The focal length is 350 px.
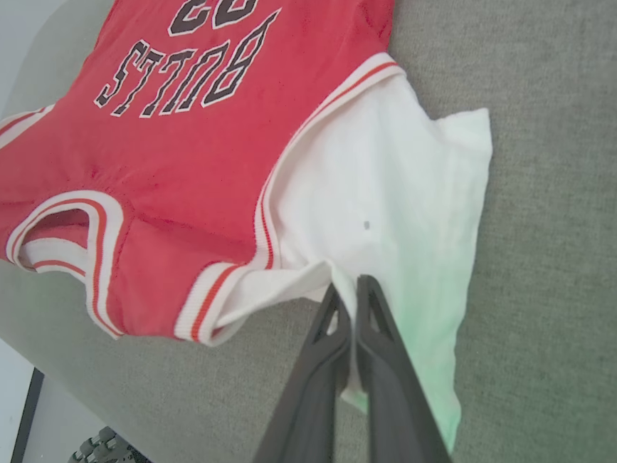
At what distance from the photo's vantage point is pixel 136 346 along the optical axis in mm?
260

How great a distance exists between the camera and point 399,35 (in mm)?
194

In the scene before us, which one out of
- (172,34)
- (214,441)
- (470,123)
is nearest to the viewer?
(470,123)

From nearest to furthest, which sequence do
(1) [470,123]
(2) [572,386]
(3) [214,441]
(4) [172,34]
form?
(2) [572,386] → (1) [470,123] → (3) [214,441] → (4) [172,34]

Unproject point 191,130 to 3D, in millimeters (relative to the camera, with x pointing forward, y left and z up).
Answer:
(246, 79, 68)

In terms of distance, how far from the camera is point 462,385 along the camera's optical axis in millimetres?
148

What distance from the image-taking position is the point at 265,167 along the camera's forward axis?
7.99 inches

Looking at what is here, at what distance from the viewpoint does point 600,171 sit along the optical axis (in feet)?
0.431

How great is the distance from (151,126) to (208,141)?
0.208 ft

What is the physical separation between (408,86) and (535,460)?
0.175m

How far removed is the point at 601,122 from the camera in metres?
0.134

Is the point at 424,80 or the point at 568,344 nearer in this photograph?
the point at 568,344

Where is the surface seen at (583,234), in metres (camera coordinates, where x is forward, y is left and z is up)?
(0.130, -0.111, -0.001)

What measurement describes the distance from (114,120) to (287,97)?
16.4 centimetres

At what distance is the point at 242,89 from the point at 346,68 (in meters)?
0.077

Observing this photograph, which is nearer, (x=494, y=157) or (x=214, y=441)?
(x=494, y=157)

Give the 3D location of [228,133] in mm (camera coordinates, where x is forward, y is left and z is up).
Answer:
(228, 51, 62)

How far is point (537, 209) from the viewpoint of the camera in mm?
140

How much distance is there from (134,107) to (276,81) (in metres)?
0.135

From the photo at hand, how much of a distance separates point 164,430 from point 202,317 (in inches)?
4.96

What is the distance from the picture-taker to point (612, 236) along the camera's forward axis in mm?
126

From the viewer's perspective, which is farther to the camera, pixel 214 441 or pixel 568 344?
pixel 214 441

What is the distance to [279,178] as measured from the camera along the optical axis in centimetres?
19.0
